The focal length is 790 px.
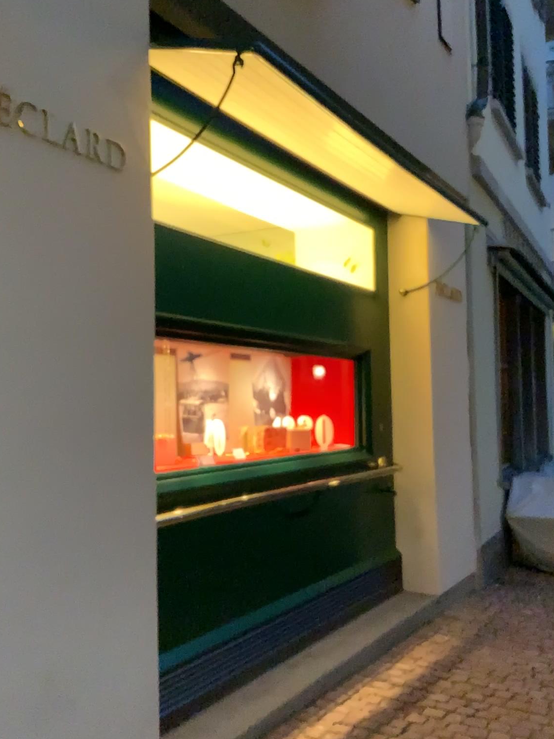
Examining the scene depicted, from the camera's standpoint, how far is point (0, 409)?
2264 mm

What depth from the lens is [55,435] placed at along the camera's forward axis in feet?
8.06

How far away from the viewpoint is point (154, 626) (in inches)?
116

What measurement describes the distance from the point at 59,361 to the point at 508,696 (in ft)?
9.44

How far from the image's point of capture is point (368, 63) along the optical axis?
15.6ft

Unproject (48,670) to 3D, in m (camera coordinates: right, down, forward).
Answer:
(-0.69, 0.91, 2.38)

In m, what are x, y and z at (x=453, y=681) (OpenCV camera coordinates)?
(0.91, 1.61, 4.11)

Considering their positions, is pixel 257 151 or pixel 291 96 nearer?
pixel 291 96

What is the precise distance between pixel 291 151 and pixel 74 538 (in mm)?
2431

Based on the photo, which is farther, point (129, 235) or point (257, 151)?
point (257, 151)

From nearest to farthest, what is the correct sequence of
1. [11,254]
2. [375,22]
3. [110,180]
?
1. [11,254]
2. [110,180]
3. [375,22]

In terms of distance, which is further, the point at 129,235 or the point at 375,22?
the point at 375,22

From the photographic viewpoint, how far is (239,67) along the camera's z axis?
307cm

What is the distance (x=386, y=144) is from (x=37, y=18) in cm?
196

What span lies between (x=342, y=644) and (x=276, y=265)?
217cm

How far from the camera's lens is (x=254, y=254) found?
4192 millimetres

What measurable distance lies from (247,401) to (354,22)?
2.33m

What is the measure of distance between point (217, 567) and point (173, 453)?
2.00 feet

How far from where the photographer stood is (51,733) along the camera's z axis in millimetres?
2389

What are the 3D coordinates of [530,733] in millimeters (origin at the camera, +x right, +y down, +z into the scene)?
(1129, 1620, 3552)

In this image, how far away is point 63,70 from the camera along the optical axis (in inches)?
100

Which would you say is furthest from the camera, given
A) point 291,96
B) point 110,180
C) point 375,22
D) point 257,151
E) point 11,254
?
point 375,22

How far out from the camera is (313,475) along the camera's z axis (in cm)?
478
